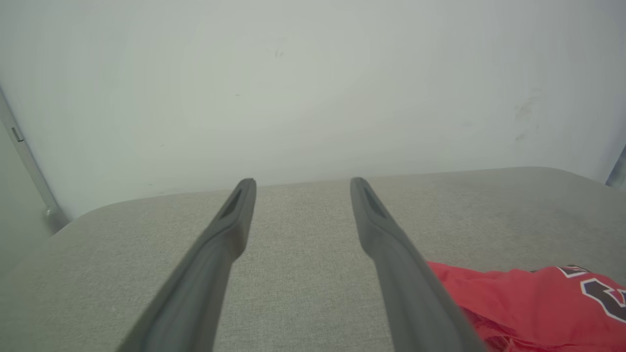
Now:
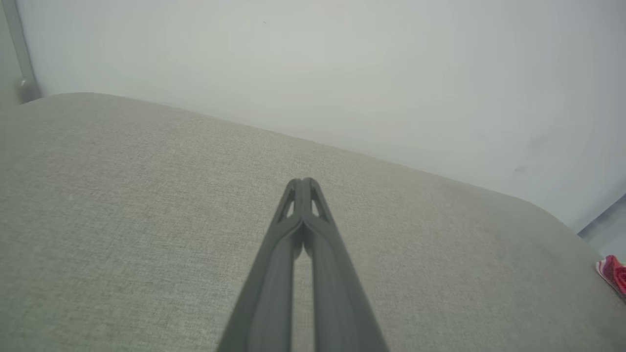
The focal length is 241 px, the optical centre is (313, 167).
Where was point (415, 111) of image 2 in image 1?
[396, 121]
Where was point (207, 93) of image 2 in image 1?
[207, 169]
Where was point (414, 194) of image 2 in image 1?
[417, 202]
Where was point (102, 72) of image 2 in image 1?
[113, 181]
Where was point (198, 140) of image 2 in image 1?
[207, 219]
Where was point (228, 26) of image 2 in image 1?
[207, 109]
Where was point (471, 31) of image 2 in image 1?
[418, 37]
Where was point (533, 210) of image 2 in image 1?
[544, 175]
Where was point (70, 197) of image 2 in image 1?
[113, 309]
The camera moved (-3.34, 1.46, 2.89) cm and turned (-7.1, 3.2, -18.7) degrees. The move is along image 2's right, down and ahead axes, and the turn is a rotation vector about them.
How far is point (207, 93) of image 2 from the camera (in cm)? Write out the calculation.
In image 1: (207, 169)
Lens distortion: small
Corrected for the turn = (207, 169) rotated by (7.1, -3.2, 18.7) degrees = (199, 101)
Shift in x = 199 - 207 = -8 px, too small to triangulate
Depth ≈ 59.8 cm
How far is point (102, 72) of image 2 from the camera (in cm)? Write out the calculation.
In image 1: (113, 181)
Lens distortion: too large to triangulate
Depth ≈ 57.0 cm
